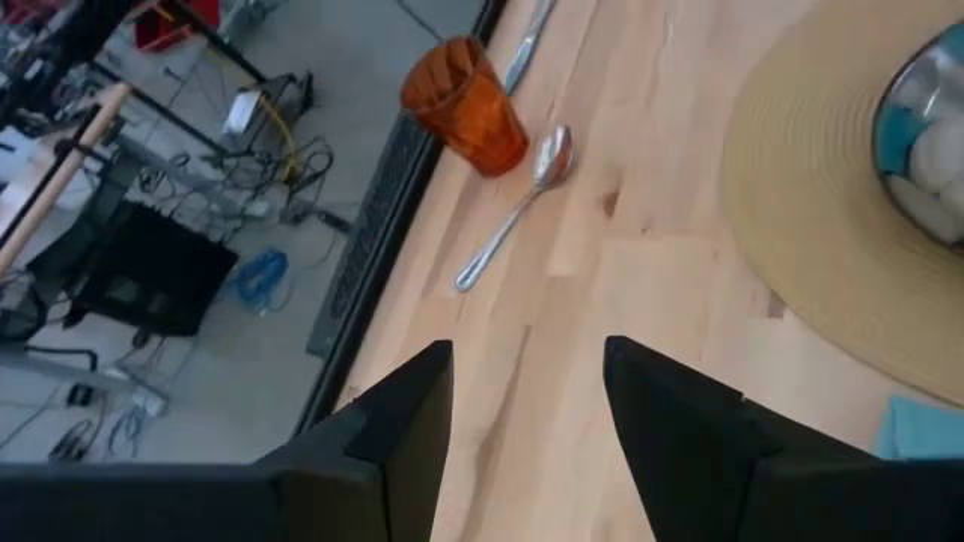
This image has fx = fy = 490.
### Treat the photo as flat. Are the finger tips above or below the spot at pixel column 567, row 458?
Above.

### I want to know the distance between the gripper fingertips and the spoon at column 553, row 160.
0.362 meters.

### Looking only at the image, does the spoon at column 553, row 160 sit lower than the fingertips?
No.

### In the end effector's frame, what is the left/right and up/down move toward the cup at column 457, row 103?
Left by 0.037 meters and up by 0.052 meters.

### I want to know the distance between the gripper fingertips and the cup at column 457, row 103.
0.361 meters.

